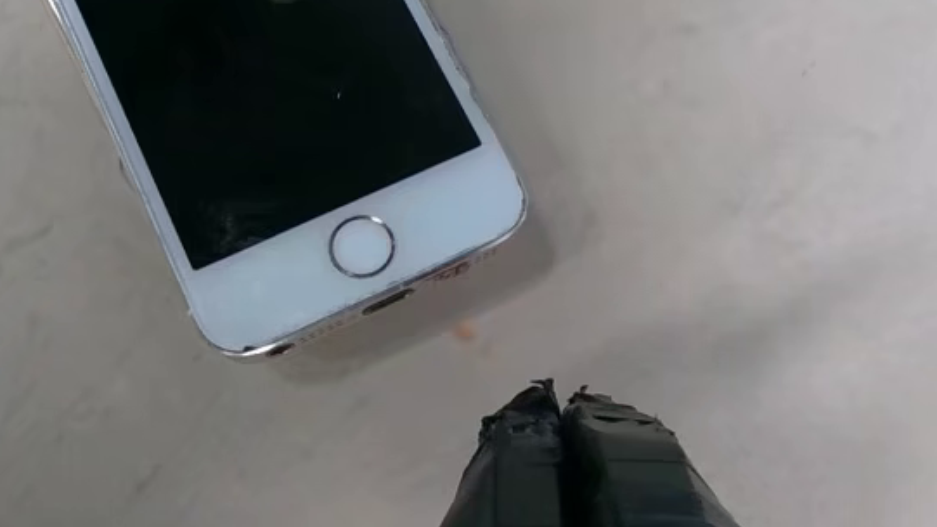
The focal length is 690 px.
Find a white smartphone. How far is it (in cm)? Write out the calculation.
Position in the image: (314, 156)
Edge pixels: (123, 164), (431, 17)
Span in pixels = √((431 − 123)² + (164 − 17)²) = 341 px
Actual span ≈ 5.7 cm
Distance = focal length × actual span / span in pixels = 690 × 5.7 / 341 = 11.5 cm
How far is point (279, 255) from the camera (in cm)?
11.0
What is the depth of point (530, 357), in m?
0.126
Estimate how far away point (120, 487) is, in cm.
11.5
